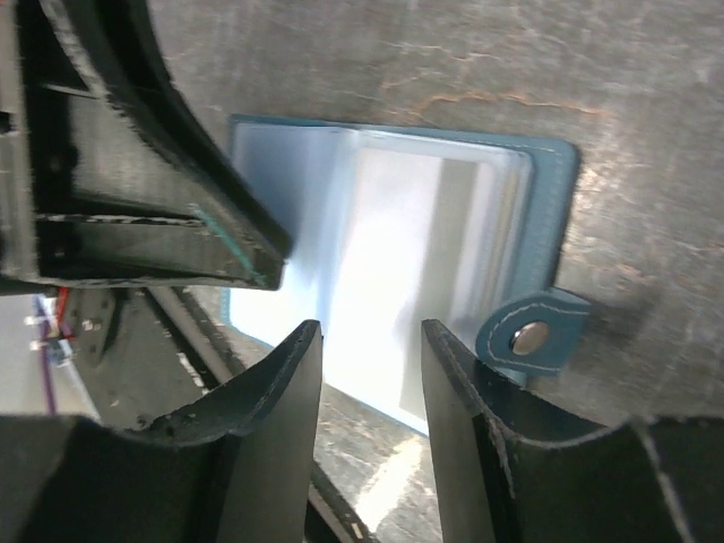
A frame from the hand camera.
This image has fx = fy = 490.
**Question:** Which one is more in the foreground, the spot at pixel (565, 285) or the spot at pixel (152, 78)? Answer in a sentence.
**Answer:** The spot at pixel (565, 285) is nearer.

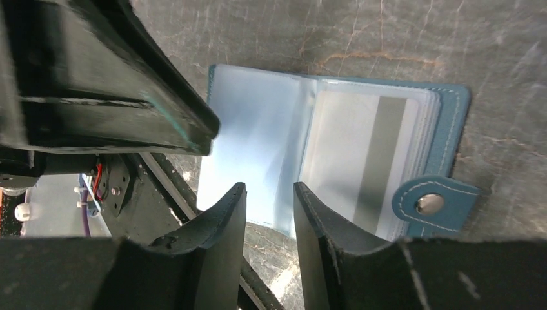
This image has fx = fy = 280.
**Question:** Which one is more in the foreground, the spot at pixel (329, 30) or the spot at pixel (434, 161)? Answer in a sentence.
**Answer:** The spot at pixel (434, 161) is nearer.

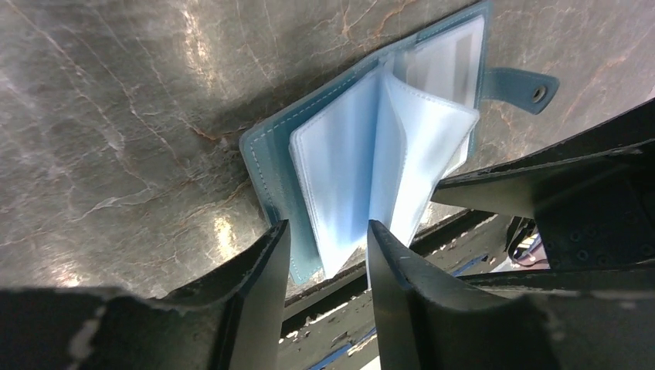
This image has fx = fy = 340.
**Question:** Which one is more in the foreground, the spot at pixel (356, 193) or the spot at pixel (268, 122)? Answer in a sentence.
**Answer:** The spot at pixel (268, 122) is nearer.

